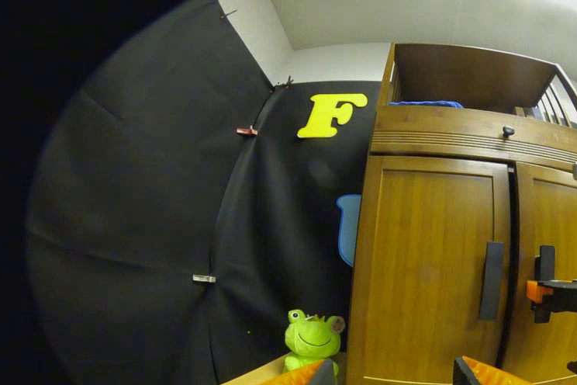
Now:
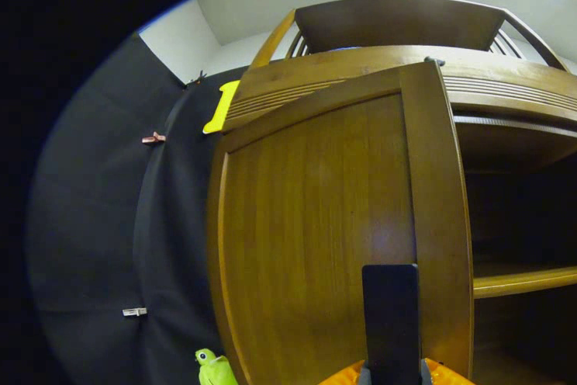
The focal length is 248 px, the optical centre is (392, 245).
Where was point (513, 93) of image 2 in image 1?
[552, 155]
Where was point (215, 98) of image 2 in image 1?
[306, 107]
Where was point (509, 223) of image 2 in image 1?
hidden
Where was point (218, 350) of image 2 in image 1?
[278, 324]
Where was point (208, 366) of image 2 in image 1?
[299, 323]
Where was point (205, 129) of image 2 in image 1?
[300, 133]
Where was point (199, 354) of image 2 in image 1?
[292, 313]
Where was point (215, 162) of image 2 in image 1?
[371, 173]
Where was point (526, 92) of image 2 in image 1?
[560, 154]
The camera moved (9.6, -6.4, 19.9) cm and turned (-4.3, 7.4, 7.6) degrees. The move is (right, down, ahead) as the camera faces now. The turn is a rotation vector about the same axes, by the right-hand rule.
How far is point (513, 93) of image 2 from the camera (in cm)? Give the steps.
In image 1: (552, 155)
Lens distortion: too large to triangulate
Depth ≈ 24.4 cm
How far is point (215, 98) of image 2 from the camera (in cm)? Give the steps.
In image 1: (306, 107)
Lens distortion: too large to triangulate
Depth ≈ 63.2 cm
